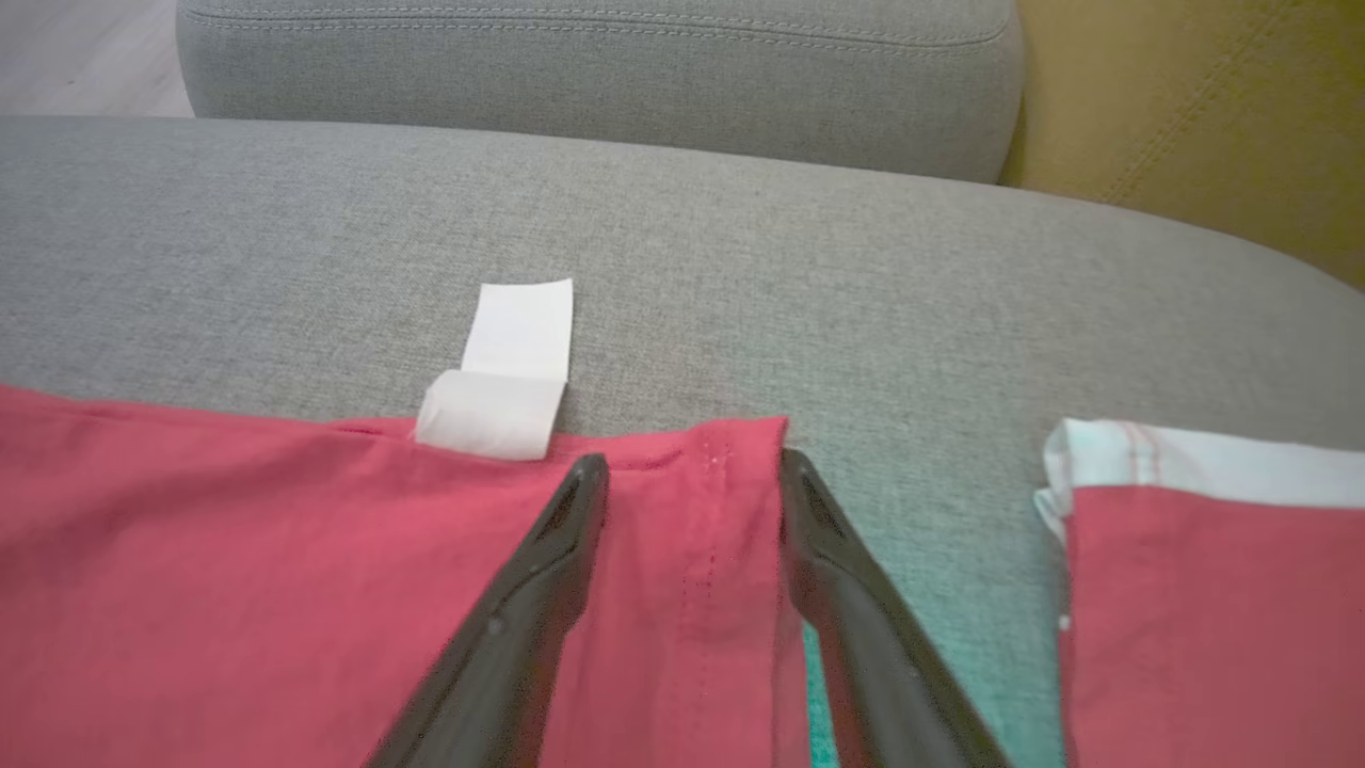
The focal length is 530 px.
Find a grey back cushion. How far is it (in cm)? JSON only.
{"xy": [597, 64], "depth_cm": 29.0}
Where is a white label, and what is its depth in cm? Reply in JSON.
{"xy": [512, 372], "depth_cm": 12.7}
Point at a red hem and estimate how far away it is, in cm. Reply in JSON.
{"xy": [704, 533], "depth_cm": 10.4}
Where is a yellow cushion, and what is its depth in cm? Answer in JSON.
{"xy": [1204, 107], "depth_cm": 24.2}
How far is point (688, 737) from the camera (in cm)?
8.8
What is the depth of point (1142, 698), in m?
0.09
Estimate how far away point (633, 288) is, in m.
0.14
